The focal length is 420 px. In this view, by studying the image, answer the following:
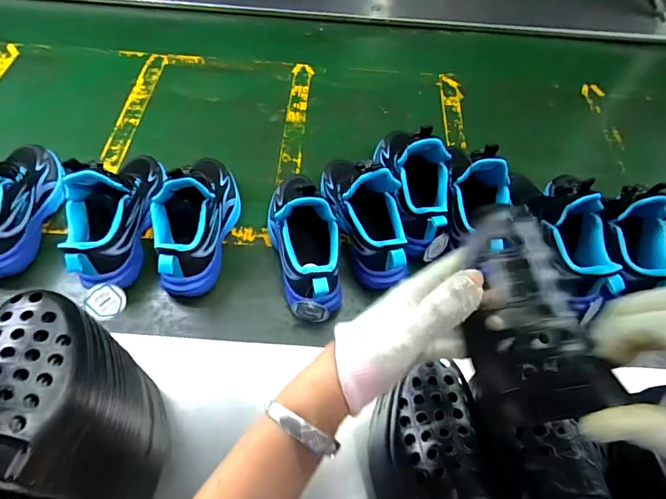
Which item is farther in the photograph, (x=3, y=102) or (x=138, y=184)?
(x=3, y=102)

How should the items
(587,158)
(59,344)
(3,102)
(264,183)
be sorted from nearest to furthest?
(59,344), (264,183), (3,102), (587,158)

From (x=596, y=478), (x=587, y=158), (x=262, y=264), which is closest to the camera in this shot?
(x=596, y=478)

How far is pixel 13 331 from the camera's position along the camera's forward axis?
326 mm

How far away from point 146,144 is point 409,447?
0.670 m

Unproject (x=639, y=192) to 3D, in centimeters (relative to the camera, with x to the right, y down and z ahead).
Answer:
(41.7, -7.7, 57.2)

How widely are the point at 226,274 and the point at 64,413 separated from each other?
12.87 inches

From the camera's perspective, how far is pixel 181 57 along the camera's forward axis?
35.94 inches

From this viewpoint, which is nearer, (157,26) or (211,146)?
(211,146)

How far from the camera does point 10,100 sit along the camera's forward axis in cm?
81.8

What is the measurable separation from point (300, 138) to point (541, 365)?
635 millimetres

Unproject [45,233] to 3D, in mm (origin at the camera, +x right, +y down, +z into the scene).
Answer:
(-444, -25, 649)

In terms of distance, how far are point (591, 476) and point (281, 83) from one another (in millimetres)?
825

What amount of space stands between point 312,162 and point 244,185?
127 mm

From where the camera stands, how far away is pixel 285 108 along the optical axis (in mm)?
834

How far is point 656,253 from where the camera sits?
0.603m

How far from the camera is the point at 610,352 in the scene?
235 mm

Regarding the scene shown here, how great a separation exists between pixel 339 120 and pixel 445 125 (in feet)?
0.703

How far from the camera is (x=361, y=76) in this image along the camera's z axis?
0.903m

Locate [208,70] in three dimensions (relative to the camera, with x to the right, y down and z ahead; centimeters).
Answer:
(-26.3, -37.7, 88.8)

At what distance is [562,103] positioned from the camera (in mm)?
916

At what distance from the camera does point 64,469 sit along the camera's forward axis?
12.54 inches

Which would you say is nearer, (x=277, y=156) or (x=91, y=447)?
(x=91, y=447)
